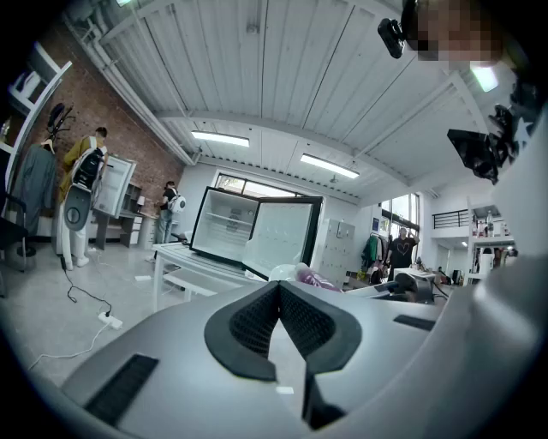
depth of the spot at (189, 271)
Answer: ~93cm
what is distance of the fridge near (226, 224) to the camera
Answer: ~105cm
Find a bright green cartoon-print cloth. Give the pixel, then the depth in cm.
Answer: I can't tell, because I don't see any bright green cartoon-print cloth.
